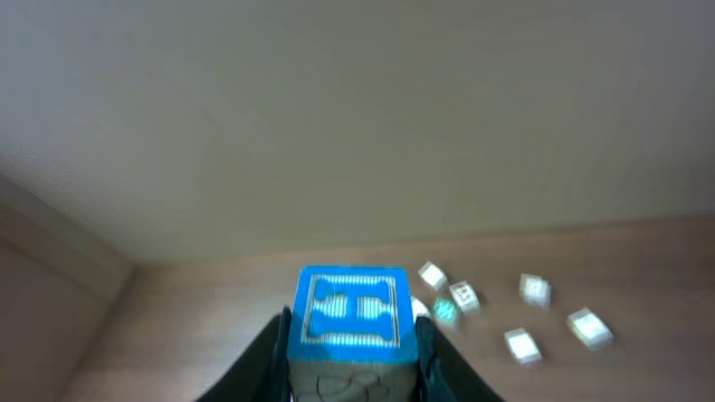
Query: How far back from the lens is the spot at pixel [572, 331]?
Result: Somewhere near 0.546 m.
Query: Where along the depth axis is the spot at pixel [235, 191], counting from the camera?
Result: Close to 0.696 m.
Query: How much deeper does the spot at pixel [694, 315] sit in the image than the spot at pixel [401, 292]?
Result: 0.416 m, approximately.
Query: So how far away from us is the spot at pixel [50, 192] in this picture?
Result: About 0.785 m from the camera.
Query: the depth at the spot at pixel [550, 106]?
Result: 0.467 m or so.
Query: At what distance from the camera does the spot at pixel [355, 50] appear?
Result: Somewhere near 0.440 m.
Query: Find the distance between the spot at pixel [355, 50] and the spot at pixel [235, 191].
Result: It's about 0.382 m.
